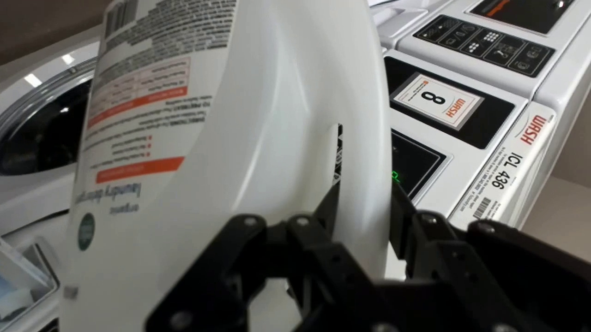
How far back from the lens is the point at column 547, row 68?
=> 504 millimeters
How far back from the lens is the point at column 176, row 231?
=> 139 millimeters
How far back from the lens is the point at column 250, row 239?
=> 111 millimeters
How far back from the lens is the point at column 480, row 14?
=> 628 millimeters
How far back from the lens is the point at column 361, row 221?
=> 141 millimeters
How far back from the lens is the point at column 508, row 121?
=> 431 millimeters
